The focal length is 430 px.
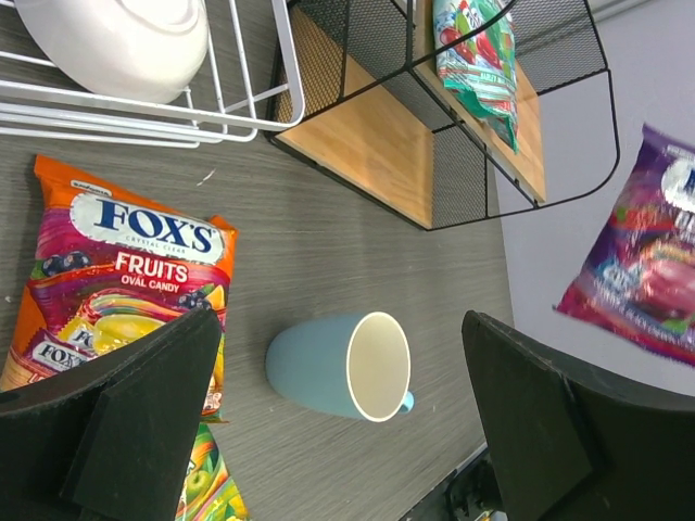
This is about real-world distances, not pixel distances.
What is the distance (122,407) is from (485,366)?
9.4 cm

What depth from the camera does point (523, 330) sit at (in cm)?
86.1

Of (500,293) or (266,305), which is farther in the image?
(500,293)

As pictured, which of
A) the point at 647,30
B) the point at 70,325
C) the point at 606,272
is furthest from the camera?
the point at 647,30

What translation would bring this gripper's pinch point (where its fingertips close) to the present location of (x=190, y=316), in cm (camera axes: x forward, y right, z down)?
(-2.3, -4.4, -0.2)

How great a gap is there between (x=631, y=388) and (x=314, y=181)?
39.2 centimetres

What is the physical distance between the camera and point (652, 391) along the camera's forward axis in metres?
0.07

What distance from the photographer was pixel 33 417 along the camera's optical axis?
60 millimetres

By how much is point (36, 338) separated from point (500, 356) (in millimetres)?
230

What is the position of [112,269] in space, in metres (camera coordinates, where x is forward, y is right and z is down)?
(0.245, -0.137, 0.004)

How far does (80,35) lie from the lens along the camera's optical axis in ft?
0.74

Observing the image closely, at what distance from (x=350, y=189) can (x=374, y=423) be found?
26.4 centimetres

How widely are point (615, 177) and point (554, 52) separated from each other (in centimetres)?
38.8

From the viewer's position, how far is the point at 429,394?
22.36 inches

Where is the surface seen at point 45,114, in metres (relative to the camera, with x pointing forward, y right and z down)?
(0.224, -0.162, -0.079)

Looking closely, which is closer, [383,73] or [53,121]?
[53,121]

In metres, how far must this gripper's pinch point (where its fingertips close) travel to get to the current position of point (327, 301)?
0.29

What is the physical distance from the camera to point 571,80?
0.51 metres

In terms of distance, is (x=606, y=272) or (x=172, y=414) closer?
(x=172, y=414)

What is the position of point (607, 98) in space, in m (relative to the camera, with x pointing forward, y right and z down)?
(0.767, 0.471, -0.300)

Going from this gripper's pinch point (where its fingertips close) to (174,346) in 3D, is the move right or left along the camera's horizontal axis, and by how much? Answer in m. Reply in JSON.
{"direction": "left", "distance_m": 0.041}

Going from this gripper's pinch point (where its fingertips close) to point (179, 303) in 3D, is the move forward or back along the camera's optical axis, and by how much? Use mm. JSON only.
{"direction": "forward", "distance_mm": 122}

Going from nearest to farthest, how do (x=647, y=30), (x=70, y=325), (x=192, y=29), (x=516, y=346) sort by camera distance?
(x=516, y=346) → (x=70, y=325) → (x=192, y=29) → (x=647, y=30)

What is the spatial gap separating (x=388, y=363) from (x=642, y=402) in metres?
0.30

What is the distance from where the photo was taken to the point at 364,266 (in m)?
0.49

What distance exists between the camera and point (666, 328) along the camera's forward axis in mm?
331

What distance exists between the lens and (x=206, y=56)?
358mm
